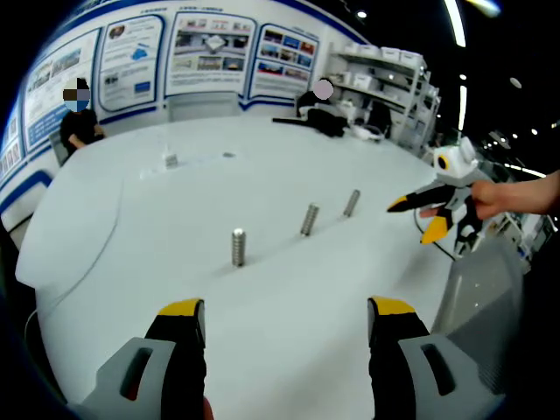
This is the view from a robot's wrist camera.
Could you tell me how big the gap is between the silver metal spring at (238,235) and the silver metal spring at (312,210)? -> 104 millimeters
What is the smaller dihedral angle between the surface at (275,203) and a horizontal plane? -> 0 deg
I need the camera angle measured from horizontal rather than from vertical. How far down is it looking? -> 37 deg
